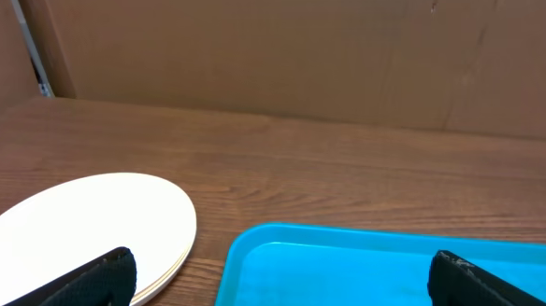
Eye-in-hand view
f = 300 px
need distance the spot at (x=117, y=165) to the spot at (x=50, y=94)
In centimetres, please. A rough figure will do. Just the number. 40
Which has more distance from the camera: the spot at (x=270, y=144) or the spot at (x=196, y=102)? spot at (x=196, y=102)
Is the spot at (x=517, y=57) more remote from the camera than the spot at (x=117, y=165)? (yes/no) yes
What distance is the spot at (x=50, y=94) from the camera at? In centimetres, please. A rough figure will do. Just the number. 69
